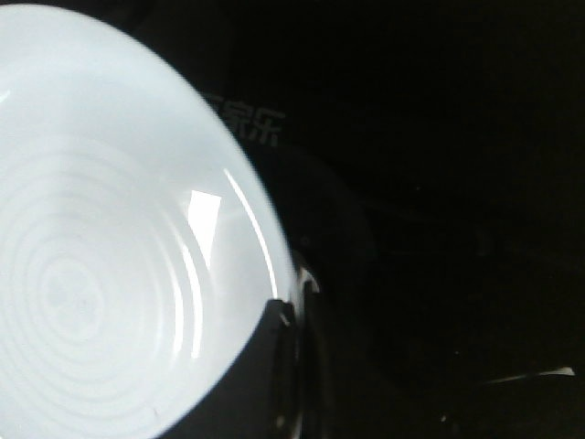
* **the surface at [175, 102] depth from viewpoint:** 5.1 inches.
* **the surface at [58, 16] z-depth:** 4.9 inches.
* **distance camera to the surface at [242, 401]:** 2.8 inches.
